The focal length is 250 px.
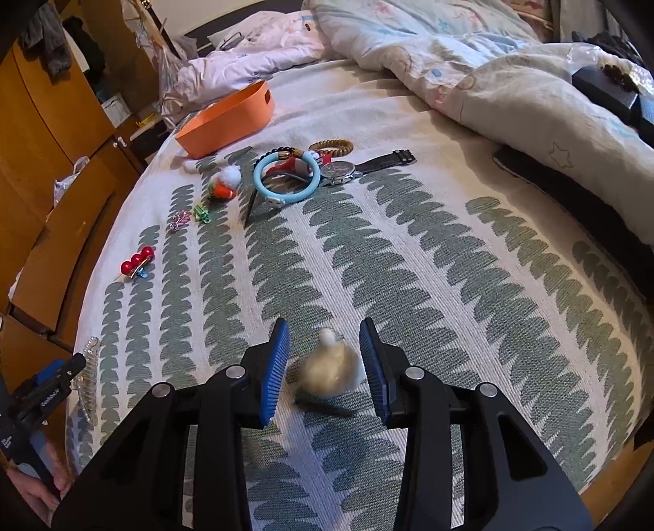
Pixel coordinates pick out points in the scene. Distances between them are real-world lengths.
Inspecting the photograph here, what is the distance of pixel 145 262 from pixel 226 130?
0.873ft

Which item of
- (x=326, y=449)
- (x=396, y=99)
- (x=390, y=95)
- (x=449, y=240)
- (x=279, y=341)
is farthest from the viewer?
(x=390, y=95)

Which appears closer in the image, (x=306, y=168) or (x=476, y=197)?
(x=476, y=197)

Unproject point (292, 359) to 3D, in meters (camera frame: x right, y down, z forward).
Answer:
(-0.020, 0.065, 0.160)

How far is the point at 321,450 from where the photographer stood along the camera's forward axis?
0.12 m

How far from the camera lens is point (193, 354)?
18.9 cm

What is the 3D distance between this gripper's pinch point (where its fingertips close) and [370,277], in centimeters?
6.0

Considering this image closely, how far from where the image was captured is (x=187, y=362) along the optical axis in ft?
0.61

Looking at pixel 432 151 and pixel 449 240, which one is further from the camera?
pixel 432 151

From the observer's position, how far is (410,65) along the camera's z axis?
0.32 metres

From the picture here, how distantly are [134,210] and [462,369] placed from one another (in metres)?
0.54

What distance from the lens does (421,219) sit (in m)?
0.19

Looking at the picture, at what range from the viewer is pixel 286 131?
0.33m

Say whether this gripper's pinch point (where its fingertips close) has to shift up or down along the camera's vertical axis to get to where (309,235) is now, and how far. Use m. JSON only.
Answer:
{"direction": "up", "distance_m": 0.058}

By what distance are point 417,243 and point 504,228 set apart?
0.08 m

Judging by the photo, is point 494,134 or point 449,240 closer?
point 449,240

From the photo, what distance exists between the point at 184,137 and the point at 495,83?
1.654 feet

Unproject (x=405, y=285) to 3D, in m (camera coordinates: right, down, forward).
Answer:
(0.056, 0.015, 0.165)

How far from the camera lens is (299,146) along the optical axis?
322 millimetres

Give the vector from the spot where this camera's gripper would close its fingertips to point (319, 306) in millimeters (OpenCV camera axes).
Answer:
(-4, -6, 42)

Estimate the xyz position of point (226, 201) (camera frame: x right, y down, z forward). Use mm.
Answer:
(-128, -81, 310)

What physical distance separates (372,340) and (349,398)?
0.239 ft

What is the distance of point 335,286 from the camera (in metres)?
0.18

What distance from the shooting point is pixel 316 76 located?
1.864 feet

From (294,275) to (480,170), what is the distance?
9.02 inches

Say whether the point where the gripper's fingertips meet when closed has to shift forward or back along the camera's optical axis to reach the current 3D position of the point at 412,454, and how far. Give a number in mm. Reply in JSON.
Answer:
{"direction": "back", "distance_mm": 87}

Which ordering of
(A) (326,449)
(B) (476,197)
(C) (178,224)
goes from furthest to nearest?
(C) (178,224)
(B) (476,197)
(A) (326,449)
